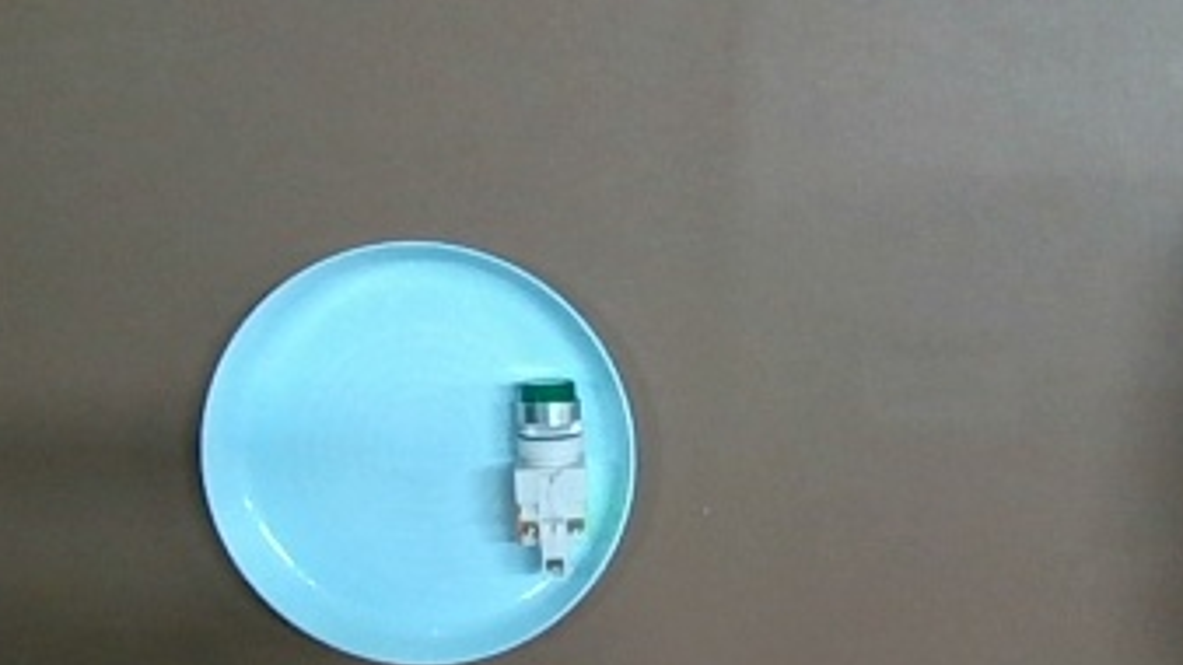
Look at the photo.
Operator: Tell me if the plate is wider than 9 cm. Write 1 for yes and 0 for no.
Robot: 1
Operator: How far is the plate from me, looking through this camera?
Robot: Approximately 59.3 cm.
Operator: How far would I have to move to get from the plate at column 330, row 495 to the component at column 547, row 491 in a straight line?
Robot: Approximately 10.2 cm.
